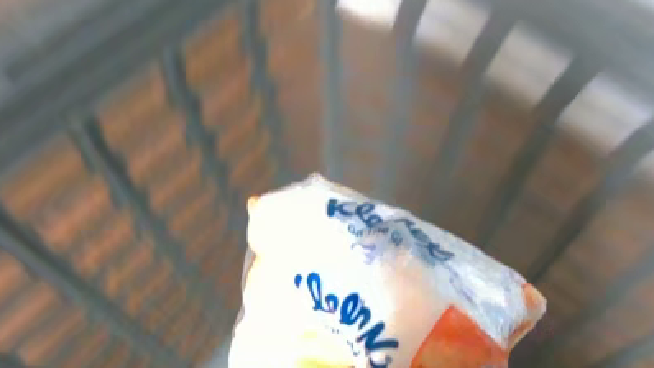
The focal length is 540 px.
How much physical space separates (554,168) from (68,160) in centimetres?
19.7

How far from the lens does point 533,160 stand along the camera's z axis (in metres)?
0.241

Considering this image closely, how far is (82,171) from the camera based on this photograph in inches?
7.95

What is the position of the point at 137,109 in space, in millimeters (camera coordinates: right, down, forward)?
(-69, -27, 209)

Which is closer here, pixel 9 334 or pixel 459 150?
pixel 9 334

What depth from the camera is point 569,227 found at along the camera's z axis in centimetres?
25.2

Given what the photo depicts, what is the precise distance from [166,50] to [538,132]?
0.155 meters

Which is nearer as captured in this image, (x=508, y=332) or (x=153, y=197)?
(x=508, y=332)

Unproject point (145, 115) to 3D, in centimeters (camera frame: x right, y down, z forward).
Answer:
(-6.8, -2.6, 21.4)

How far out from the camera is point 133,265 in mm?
253

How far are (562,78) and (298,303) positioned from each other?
152 mm

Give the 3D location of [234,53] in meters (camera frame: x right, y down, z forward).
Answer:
(-0.037, -0.054, 0.230)

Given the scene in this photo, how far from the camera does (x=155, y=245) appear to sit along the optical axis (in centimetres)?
25.7

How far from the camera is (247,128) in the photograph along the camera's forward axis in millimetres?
262

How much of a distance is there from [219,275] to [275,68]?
0.125 meters

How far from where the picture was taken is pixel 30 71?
0.176 metres

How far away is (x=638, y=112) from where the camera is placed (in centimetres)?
18.6

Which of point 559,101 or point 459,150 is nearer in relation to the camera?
point 559,101

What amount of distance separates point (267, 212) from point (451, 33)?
0.476ft

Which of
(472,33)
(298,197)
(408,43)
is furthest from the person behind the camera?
(408,43)

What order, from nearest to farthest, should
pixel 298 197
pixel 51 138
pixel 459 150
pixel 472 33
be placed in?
pixel 298 197 < pixel 51 138 < pixel 472 33 < pixel 459 150

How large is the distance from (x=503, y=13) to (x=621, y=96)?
2.15 inches

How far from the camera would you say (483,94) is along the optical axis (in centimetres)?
23.6
